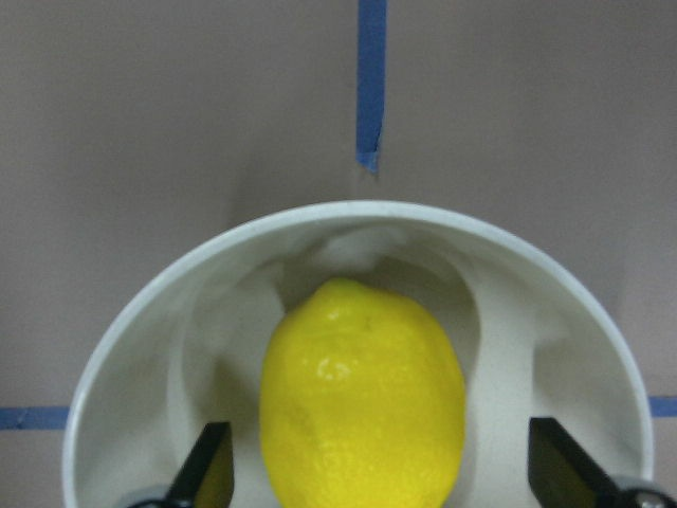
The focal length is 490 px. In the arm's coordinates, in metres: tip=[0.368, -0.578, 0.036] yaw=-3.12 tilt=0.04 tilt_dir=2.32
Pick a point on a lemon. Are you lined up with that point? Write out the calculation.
Lemon: pixel (363, 401)
Spot straight below the gripper: (377, 432)
Gap right in the picture ≈ -0.006 m
Gap up in the picture ≈ 0.018 m
Picture right, in the arm's axes = (cos(yaw), sin(yaw)) = (cos(-3.12), sin(-3.12)) = (-1.000, -0.022)
Picture up, in the arm's axes = (-sin(yaw), cos(yaw)) = (0.022, -1.000)
Move = gap right * picture right + gap up * picture up = -0.006 * (-1.000, -0.022) + 0.018 * (0.022, -1.000) = (0.006, -0.018) m
Goal = tip + move = (0.368, -0.578) + (0.006, -0.018) = (0.374, -0.596) m
Distance to move = sqrt(0.006^2 + (-0.018)^2) = 0.019 m
Lined up (within 0.02 m)? 0.019 < 0.02, so yes
